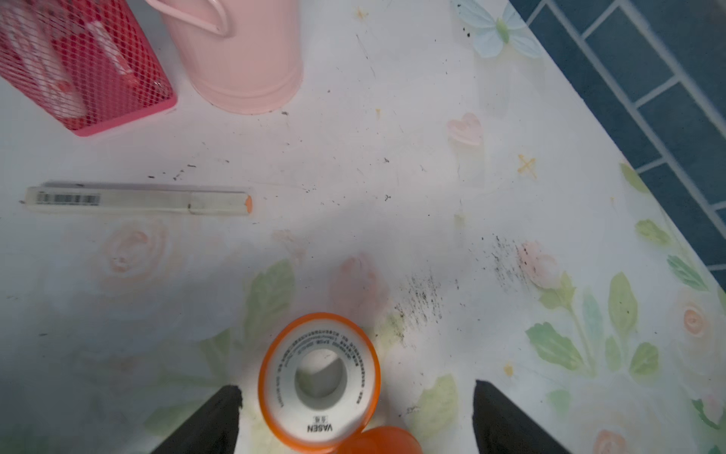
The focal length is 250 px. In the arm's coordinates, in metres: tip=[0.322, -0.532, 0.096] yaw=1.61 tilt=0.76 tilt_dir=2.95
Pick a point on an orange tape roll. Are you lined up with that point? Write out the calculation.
Orange tape roll: at (318, 381)
Going straight down, the gripper lands at: (331, 355)
Offset right in the picture ≈ -0.008 m
Offset up in the picture ≈ -0.014 m
Picture right, in the arm's axes = (cos(yaw), sin(yaw)) = (cos(1.61), sin(1.61)) = (-0.039, 0.999)
Picture up, in the arm's axes = (-sin(yaw), cos(yaw)) = (-0.999, -0.039)
Move = offset right · picture right + offset up · picture up = -0.008 · (-0.039, 0.999) + (-0.014) · (-0.999, -0.039) = (0.014, -0.007) m
Target = tip + move = (0.322, -0.532) + (0.014, -0.007) = (0.336, -0.539) m
Length of the move = √(0.014² + (-0.007)²) = 0.016 m
Lined up (within 0.02 m)? 0.016 < 0.02, so yes
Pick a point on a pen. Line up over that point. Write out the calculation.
Pen: at (138, 201)
Going straight down, the gripper lands at: (331, 355)
Offset right in the picture ≈ -0.126 m
Offset up in the picture ≈ 0.092 m
Picture right, in the arm's axes = (cos(yaw), sin(yaw)) = (cos(1.61), sin(1.61)) = (-0.039, 0.999)
Picture up, in the arm's axes = (-sin(yaw), cos(yaw)) = (-0.999, -0.039)
Move = offset right · picture right + offset up · picture up = -0.126 · (-0.039, 0.999) + 0.092 · (-0.999, -0.039) = (-0.087, -0.129) m
Target = tip + move = (0.322, -0.532) + (-0.087, -0.129) = (0.235, -0.661) m
Length of the move = √((-0.087)² + (-0.129)²) = 0.156 m
Lined up before moving (within 0.02 m)? 0.156 ≥ 0.02, so no
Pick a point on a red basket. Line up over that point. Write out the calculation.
Red basket: at (79, 63)
Going straight down, the gripper lands at: (331, 355)
Offset right in the picture ≈ -0.146 m
Offset up in the picture ≈ 0.152 m
Picture right, in the arm's axes = (cos(yaw), sin(yaw)) = (cos(1.61), sin(1.61)) = (-0.039, 0.999)
Picture up, in the arm's axes = (-sin(yaw), cos(yaw)) = (-0.999, -0.039)
Move = offset right · picture right + offset up · picture up = -0.146 · (-0.039, 0.999) + 0.152 · (-0.999, -0.039) = (-0.146, -0.152) m
Target = tip + move = (0.322, -0.532) + (-0.146, -0.152) = (0.176, -0.684) m
Length of the move = √((-0.146)² + (-0.152)²) = 0.211 m
Lined up before moving (within 0.02 m)? 0.211 ≥ 0.02, so no
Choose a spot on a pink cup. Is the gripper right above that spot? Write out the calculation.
Pink cup: at (239, 59)
Going straight down, the gripper lands at: (331, 355)
Offset right in the picture ≈ -0.064 m
Offset up in the picture ≈ 0.166 m
Picture right, in the arm's axes = (cos(yaw), sin(yaw)) = (cos(1.61), sin(1.61)) = (-0.039, 0.999)
Picture up, in the arm's axes = (-sin(yaw), cos(yaw)) = (-0.999, -0.039)
Move = offset right · picture right + offset up · picture up = -0.064 · (-0.039, 0.999) + 0.166 · (-0.999, -0.039) = (-0.163, -0.070) m
Target = tip + move = (0.322, -0.532) + (-0.163, -0.070) = (0.159, -0.602) m
Length of the move = √((-0.163)² + (-0.070)²) = 0.177 m
Lined up (within 0.02 m)? 0.177 ≥ 0.02, so no
